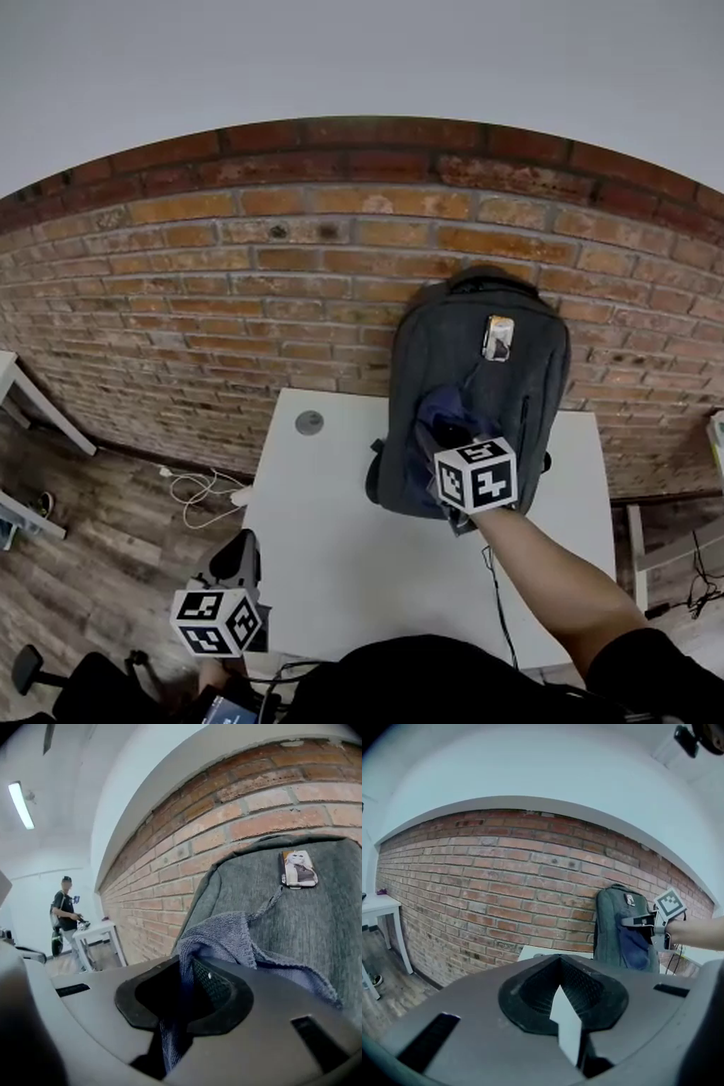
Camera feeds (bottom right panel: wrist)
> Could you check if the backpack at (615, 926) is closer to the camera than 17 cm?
no
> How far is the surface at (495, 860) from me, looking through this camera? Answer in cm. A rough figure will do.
49 cm
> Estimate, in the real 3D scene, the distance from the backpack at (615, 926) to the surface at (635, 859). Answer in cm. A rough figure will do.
47 cm
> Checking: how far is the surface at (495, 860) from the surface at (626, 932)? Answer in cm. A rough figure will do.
63 cm
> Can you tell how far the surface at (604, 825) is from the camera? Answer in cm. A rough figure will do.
39 cm
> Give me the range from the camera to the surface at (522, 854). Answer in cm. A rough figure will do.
48 cm
